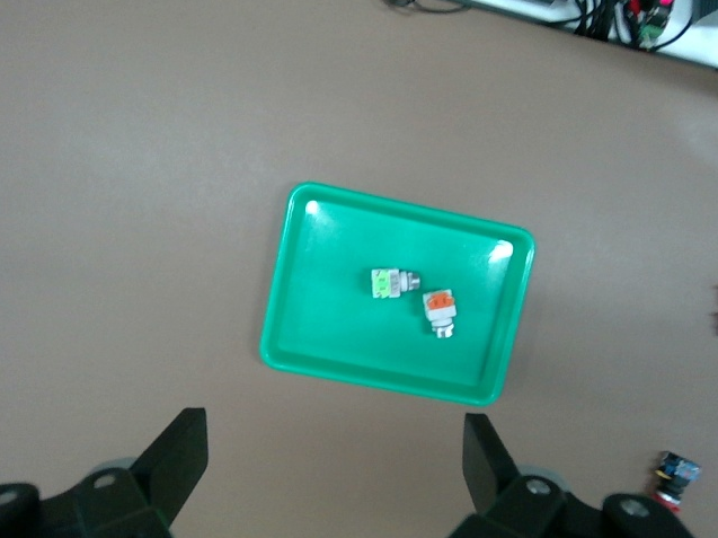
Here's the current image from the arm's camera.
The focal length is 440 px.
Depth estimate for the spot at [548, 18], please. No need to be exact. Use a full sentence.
The spot at [548, 18] sits 58 centimeters from the camera.
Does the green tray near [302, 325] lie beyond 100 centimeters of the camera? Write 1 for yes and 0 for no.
0
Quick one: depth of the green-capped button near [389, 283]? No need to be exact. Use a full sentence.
The distance from the camera to the green-capped button near [389, 283] is 58 centimeters.
